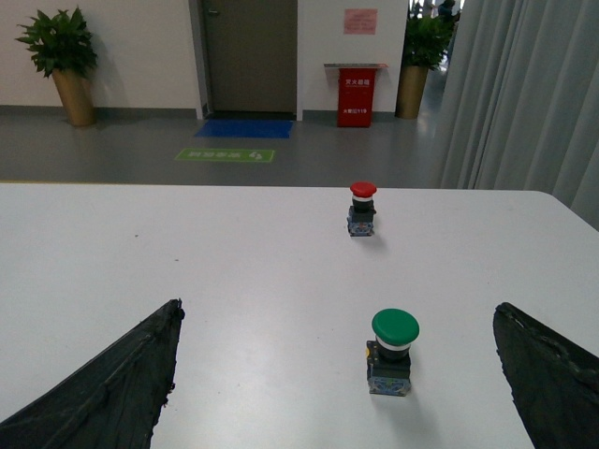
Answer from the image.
Is it true that the red-capped button at 362,189 is closer to the camera than the green-capped button at 396,326? -> No.
A robot ignoring depth compares the image sizes of the red-capped button at 362,189 and the green-capped button at 396,326. Would it overestimate or underestimate the true size of the red-capped button at 362,189 relative to the green-capped button at 396,326? -> Underestimate.
